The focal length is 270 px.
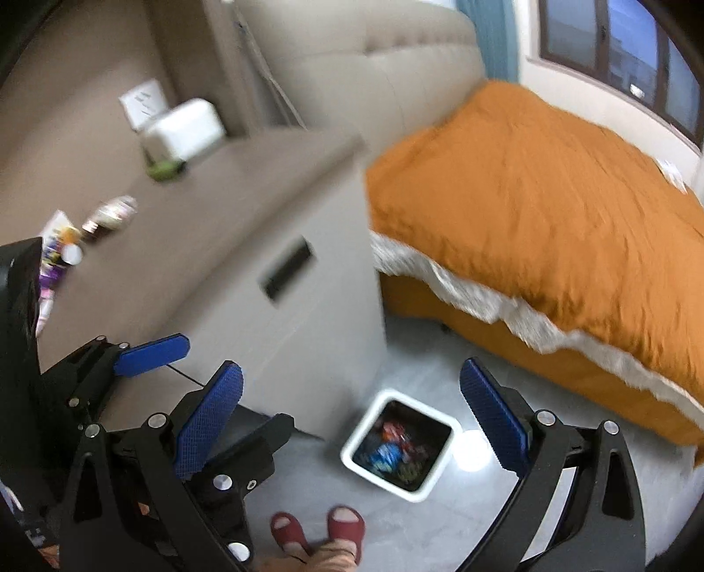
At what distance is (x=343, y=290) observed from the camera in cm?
42.4

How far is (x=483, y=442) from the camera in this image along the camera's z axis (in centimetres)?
68.0

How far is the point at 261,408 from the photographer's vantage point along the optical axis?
355 mm

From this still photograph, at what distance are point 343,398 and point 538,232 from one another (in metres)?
0.627

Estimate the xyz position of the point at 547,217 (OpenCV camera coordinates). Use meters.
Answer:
(0.471, -0.174, 0.507)

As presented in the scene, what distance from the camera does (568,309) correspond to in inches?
16.70

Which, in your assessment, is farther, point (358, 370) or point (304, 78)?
point (358, 370)

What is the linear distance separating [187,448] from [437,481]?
0.847 meters

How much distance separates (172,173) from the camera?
12.07 inches

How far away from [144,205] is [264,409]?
0.350 metres

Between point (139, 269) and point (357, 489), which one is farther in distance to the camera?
point (357, 489)

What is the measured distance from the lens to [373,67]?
20.61 inches

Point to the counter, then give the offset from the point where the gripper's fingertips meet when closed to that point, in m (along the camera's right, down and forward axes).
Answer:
(211, 211), offset (-0.134, -0.111, 0.097)

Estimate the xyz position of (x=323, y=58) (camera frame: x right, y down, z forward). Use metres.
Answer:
(-0.060, -0.502, 0.423)

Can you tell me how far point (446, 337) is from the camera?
0.931 meters

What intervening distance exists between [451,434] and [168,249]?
0.602 m

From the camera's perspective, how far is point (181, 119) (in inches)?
11.38

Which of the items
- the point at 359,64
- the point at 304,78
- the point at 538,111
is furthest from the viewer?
the point at 538,111
